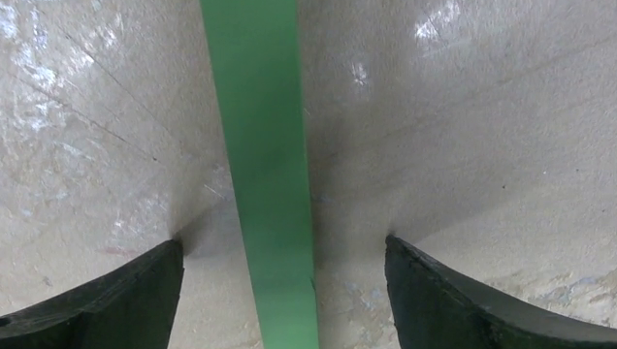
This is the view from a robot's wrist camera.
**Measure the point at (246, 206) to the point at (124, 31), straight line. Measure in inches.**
2.3 inches

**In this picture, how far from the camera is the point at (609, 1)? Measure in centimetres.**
11.0 centimetres

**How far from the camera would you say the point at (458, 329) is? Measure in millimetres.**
89 millimetres

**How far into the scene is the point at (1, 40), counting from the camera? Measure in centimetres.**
10.6 centimetres

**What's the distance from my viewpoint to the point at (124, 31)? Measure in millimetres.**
107 millimetres

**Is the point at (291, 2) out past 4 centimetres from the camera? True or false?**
true

